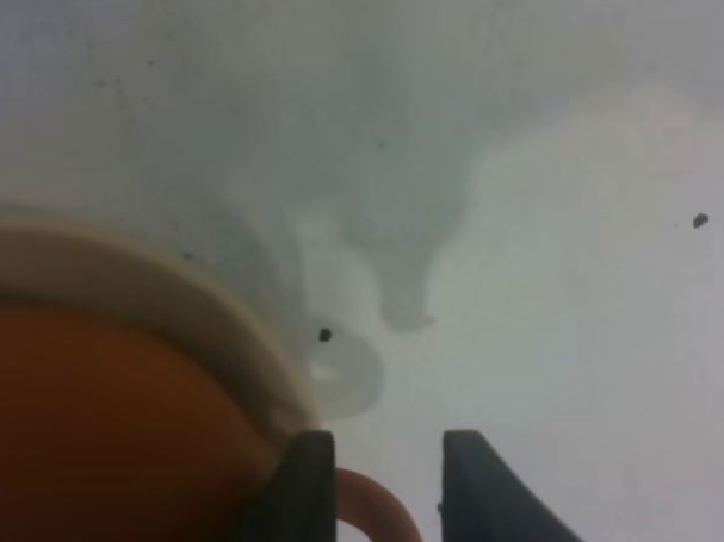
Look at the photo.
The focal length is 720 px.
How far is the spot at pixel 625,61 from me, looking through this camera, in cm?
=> 13.1 cm from the camera.
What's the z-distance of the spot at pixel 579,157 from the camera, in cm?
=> 14.0 cm or so.
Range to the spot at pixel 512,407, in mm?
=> It's 168 mm away.
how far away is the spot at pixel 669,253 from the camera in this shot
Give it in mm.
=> Roughly 151 mm from the viewpoint.
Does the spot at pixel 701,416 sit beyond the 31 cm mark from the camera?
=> No
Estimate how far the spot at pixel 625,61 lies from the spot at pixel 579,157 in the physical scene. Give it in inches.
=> Best guess: 0.7 in.
